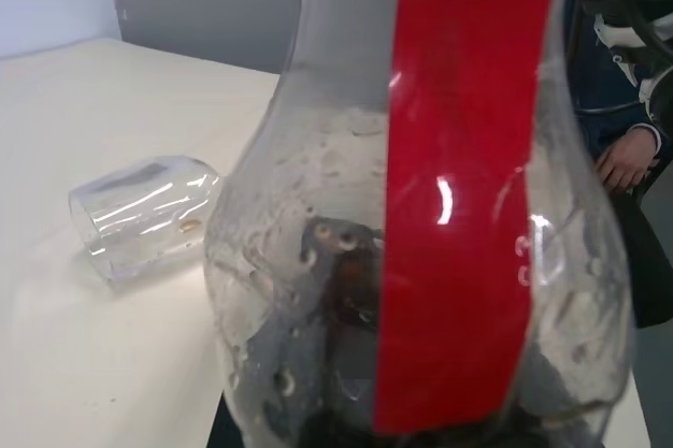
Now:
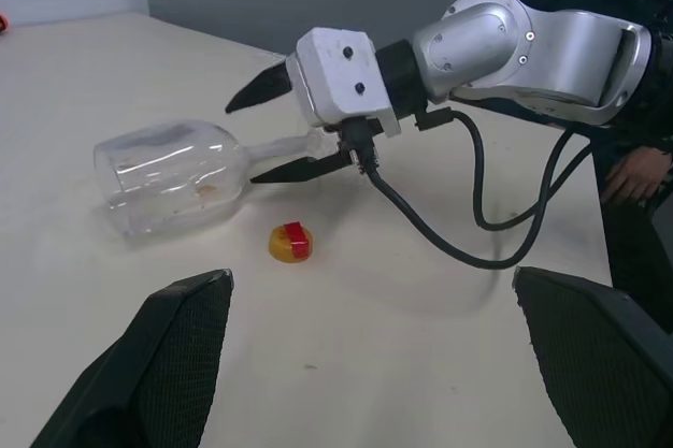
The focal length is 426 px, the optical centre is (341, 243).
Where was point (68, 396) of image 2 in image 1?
on the gripper
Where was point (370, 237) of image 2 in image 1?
hidden
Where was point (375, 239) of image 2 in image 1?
hidden
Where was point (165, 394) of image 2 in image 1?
on the gripper
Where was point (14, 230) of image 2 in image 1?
out of view
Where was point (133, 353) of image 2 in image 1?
on the gripper
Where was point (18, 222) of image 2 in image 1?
out of view
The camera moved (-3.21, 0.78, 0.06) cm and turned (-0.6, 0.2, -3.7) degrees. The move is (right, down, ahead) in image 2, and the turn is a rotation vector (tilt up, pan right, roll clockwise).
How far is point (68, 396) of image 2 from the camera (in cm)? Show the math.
Same point in image 1: it moves with the camera, so can't triangulate
Depth by eye: about 6.0 cm
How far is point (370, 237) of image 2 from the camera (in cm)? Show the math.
Same point in image 1: hidden, so can't triangulate
Depth by eye: about 31.9 cm
